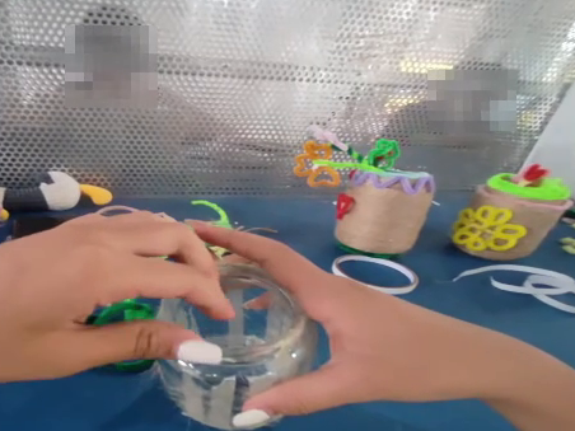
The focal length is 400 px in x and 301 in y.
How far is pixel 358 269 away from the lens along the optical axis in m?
0.483

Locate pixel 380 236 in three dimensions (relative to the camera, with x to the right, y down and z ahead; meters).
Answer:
(0.100, 0.032, 0.496)

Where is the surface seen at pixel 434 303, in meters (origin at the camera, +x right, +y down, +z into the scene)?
(0.141, 0.116, 0.443)

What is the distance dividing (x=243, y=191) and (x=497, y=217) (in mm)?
354

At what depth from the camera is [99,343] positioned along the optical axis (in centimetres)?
12.0

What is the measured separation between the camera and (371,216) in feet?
1.603

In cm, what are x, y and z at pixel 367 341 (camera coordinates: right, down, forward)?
(3.2, 6.9, 17.5)

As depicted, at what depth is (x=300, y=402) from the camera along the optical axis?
0.171 metres

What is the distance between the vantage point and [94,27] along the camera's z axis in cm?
107.5

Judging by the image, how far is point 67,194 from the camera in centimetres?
51.6

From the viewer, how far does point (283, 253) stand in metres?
0.188

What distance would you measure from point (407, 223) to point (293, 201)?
0.239m

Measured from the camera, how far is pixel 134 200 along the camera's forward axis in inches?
23.16

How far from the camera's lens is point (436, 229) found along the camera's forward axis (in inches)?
25.88
